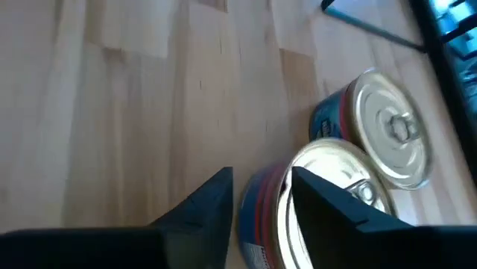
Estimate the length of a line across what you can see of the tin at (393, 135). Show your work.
Actual span ~ 8.9 cm
Opposite edges: (329, 96), (431, 158)
Span in the image = sqrt((431 - 329)**2 + (158 - 96)**2) = 119 px
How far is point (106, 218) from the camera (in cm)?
10.8
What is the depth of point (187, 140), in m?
0.137
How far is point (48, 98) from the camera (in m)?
0.110
